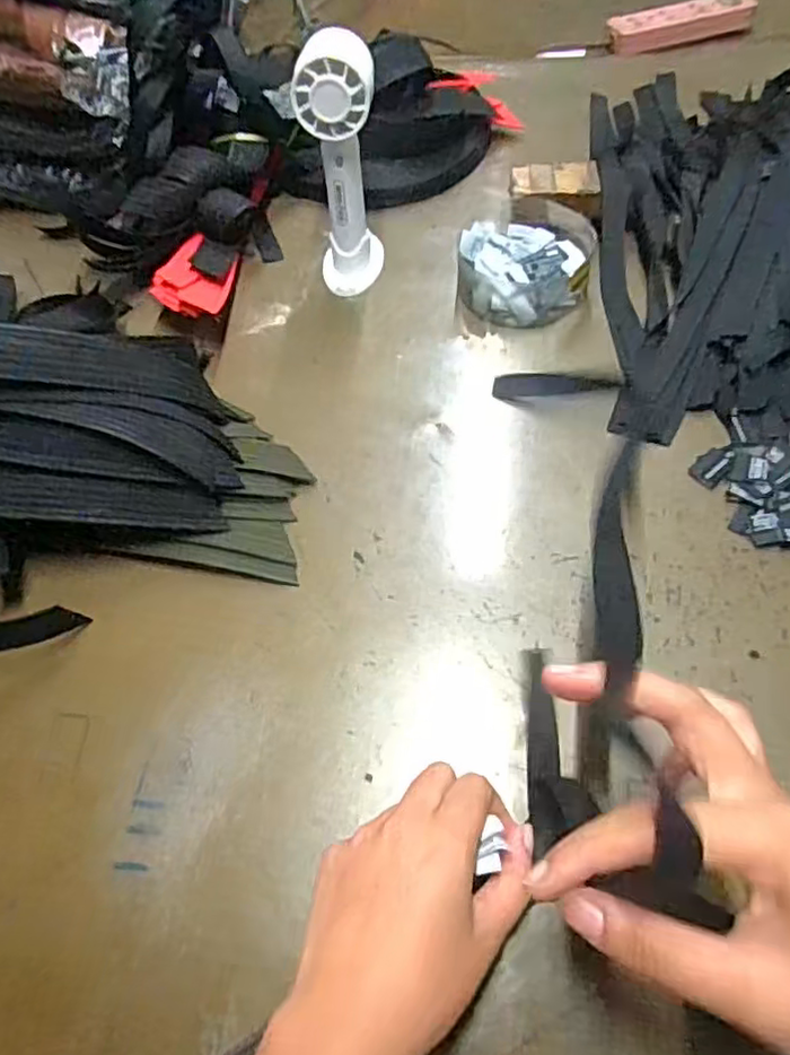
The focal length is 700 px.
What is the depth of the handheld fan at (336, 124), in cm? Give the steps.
Edges: (330, 26), (343, 297)
True size ≈ 19.3 cm
Size in pixels = √((343 - 330)² + (297 - 26)²) = 271 px
Depth = focal length × true size / size in pixels = 700 × 19.3 / 271 = 49.9 cm
